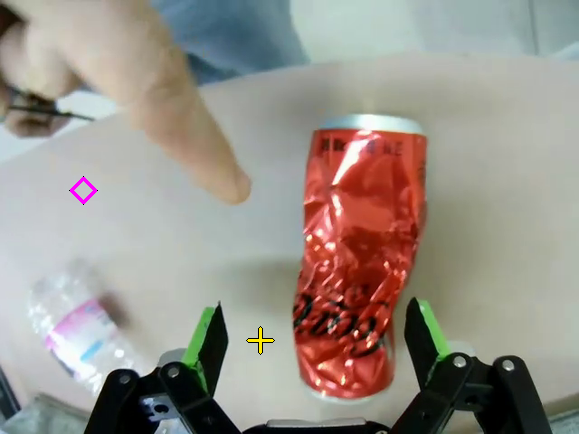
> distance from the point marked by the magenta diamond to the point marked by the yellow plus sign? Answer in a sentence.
They're about 16.7 cm apart.
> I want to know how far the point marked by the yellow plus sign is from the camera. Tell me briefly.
19.9 cm.
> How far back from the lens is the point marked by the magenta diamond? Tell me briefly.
About 21.4 cm.
